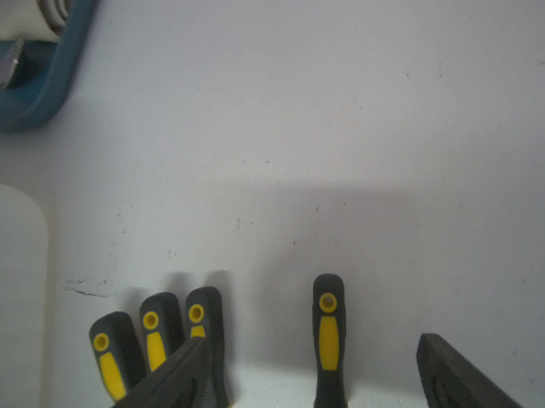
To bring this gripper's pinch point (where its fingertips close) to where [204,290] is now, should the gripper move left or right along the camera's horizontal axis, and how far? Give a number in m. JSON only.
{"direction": "left", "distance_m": 0.049}

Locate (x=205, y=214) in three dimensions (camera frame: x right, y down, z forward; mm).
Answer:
(-40, 7, 146)

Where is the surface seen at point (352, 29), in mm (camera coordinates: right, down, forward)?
(56, -112, 157)

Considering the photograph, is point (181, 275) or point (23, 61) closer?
point (181, 275)

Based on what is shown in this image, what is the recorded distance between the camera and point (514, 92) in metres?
0.124

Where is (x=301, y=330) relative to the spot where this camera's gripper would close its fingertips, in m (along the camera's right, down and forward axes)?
(0.001, 0.009, 0.027)

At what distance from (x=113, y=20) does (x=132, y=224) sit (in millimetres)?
158

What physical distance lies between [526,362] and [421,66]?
6.36 inches

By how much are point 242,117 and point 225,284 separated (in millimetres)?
101

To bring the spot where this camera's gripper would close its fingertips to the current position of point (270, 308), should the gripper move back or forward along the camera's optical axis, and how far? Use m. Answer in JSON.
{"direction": "forward", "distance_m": 0.033}

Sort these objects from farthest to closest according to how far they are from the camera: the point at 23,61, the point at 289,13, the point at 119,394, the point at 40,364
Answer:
the point at 23,61 > the point at 289,13 > the point at 40,364 > the point at 119,394

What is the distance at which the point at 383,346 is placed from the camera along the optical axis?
10.8 cm

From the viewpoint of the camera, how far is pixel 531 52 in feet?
0.419

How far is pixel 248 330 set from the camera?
0.407ft

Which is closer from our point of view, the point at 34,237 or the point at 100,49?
the point at 34,237

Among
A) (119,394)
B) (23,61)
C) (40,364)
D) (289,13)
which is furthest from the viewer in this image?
(23,61)

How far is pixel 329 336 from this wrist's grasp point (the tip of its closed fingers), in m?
0.012

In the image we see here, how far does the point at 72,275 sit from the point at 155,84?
0.131 metres

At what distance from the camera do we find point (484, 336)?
0.100m

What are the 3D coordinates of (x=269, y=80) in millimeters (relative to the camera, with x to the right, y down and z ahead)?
(-1, -79, 160)

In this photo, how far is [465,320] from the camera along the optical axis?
0.339 ft

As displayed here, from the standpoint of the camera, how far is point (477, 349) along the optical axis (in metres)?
0.099

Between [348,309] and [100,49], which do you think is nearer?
[348,309]

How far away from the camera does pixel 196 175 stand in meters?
0.153

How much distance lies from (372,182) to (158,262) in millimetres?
136

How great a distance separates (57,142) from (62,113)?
0.022 metres

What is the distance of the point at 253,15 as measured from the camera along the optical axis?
0.578 feet
